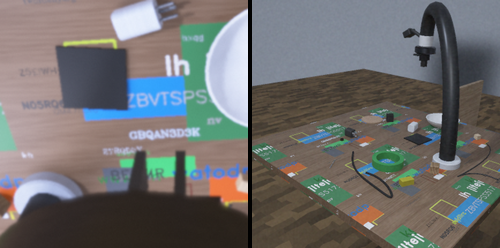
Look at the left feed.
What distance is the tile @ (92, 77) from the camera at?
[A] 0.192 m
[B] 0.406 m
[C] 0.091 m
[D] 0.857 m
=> B
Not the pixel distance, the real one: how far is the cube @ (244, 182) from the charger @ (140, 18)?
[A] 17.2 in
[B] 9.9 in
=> B
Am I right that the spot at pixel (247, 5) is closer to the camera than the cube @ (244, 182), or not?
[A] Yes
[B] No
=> A
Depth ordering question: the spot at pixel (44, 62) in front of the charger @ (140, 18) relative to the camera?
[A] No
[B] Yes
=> A
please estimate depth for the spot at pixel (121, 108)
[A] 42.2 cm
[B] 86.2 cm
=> A
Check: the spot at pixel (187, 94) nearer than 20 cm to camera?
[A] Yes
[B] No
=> B
